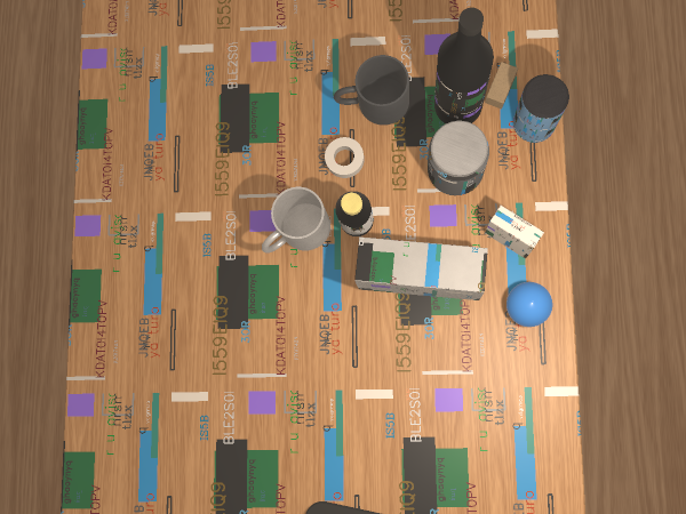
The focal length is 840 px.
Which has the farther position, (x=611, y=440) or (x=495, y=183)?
(x=611, y=440)

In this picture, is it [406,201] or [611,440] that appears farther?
[611,440]

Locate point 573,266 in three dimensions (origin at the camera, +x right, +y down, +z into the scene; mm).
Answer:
(608, 25, 2201)

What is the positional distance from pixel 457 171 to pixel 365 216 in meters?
0.148

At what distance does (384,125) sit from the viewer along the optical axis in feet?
4.356

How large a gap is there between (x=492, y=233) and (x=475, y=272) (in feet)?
0.343

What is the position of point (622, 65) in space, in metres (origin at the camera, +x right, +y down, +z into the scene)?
(0.765, -0.524, 2.283)

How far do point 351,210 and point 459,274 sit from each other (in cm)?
17.7

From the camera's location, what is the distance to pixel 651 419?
211.9 cm

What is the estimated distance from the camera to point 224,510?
124.7 centimetres

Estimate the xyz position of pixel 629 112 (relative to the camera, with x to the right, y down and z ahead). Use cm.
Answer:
(77.6, -39.2, 225.9)

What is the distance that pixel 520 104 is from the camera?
3.989 feet

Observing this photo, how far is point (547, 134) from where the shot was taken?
1.266m

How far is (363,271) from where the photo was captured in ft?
3.908

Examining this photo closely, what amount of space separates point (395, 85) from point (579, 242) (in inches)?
41.66

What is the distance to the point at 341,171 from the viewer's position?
130.1cm

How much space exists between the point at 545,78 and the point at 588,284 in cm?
110.8

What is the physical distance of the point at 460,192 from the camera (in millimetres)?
1274

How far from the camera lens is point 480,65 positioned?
3.659 ft

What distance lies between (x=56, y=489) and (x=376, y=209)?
4.584 feet
